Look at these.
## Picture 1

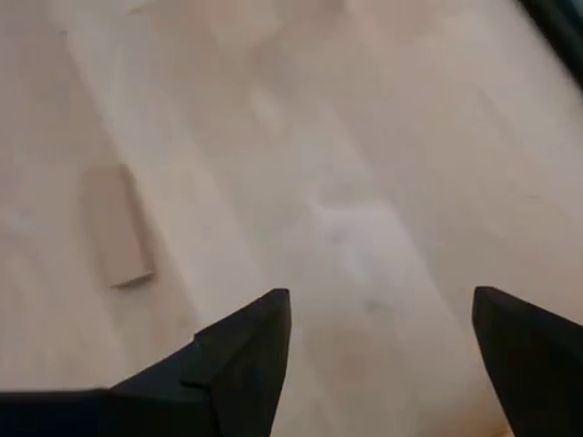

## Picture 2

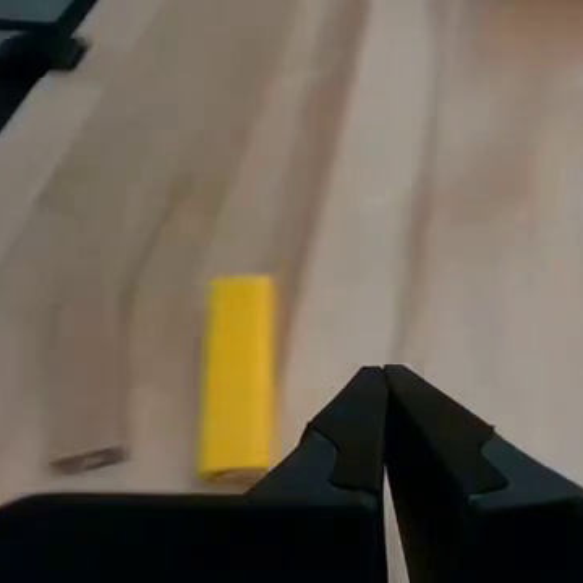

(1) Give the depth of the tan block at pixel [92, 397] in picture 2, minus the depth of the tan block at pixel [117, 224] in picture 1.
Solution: -8 centimeters
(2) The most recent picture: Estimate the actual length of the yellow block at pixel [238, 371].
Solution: 7 centimeters
